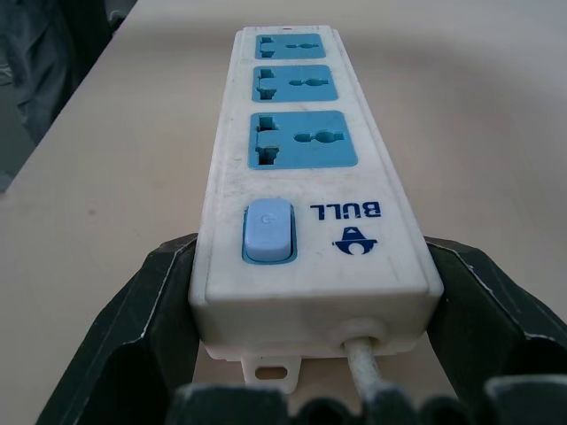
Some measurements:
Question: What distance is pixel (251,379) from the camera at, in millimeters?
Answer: 90

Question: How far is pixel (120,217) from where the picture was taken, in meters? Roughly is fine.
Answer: 0.14

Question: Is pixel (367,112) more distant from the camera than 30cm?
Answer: no

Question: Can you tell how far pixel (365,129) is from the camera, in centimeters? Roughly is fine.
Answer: 11

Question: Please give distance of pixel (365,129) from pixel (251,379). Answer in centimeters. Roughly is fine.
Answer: 8

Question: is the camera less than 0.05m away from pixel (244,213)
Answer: no

